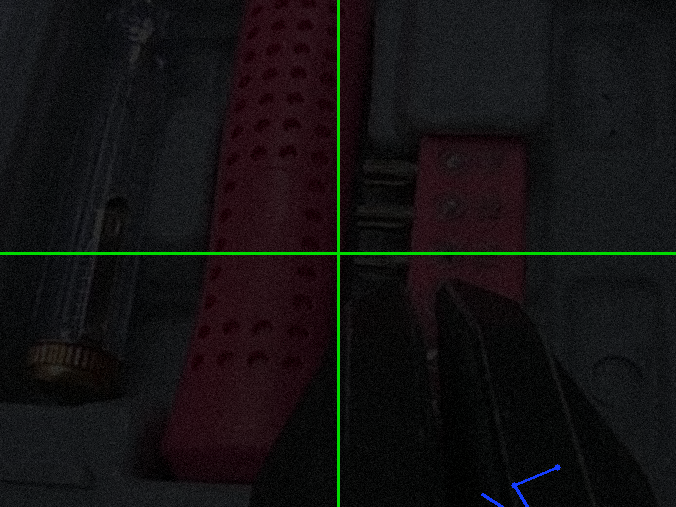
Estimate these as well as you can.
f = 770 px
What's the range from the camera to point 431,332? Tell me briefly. Point 431,332 has a depth from the camera of 3.9in.
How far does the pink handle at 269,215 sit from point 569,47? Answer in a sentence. Between point 569,47 and the pink handle at 269,215, the distance is 2.4in.
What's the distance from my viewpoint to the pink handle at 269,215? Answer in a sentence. Measured from the camera, the pink handle at 269,215 is 4.2in away.
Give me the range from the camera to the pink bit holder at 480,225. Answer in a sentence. The camera's distance to the pink bit holder at 480,225 comes out to 4.1in.
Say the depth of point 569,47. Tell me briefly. From the viewpoint of this photo, point 569,47 is 5.1in away.
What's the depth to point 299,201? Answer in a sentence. From where the picture was taken, point 299,201 is about 4.3in away.
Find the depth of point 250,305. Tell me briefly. The range from the camera to point 250,305 is 4.0in.
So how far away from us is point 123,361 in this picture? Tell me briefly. From the viewpoint of this photo, point 123,361 is 4.5in away.
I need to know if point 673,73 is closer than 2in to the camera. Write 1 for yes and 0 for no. 0
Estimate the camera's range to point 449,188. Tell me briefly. The distance from the camera to point 449,188 is 4.2in.
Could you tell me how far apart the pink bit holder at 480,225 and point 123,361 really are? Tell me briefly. Straight-line distance, the pink bit holder at 480,225 to point 123,361: 2.2in.
